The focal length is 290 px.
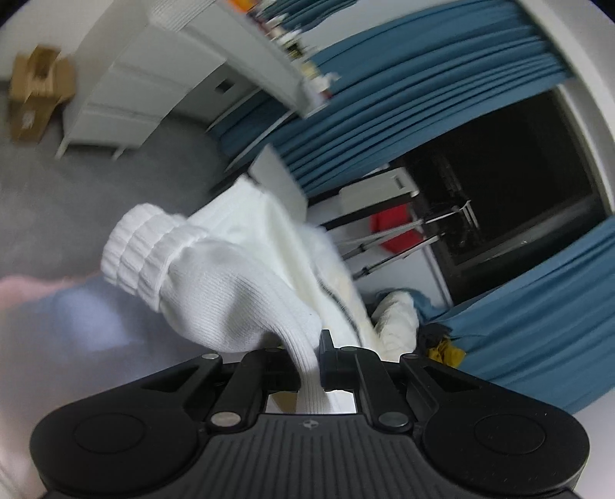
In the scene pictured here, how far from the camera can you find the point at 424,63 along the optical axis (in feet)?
4.672

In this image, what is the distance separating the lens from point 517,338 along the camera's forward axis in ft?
5.044

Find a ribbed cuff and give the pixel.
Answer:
(142, 246)

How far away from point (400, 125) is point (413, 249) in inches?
30.90

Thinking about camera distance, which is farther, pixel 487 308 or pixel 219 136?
pixel 219 136

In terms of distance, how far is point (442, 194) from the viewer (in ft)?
5.775

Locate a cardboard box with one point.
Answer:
[37,96]

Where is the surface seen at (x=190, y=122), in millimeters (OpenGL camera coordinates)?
(-846, 996, -1673)

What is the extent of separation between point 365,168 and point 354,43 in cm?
93.2

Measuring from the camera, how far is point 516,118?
4.692ft

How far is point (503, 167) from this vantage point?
157.4 cm

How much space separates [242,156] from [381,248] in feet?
3.593

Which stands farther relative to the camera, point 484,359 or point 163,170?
point 484,359

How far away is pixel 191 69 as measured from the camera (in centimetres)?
78.2

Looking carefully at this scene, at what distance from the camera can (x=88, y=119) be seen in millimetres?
674

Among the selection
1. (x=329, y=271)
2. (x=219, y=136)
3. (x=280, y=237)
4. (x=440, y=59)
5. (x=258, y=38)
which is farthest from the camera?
(x=219, y=136)

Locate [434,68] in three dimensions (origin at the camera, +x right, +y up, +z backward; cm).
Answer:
(77.3, 127.5, -139.6)

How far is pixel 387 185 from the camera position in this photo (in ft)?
4.426

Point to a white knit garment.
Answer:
[231,292]

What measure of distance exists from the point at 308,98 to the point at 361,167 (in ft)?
1.711
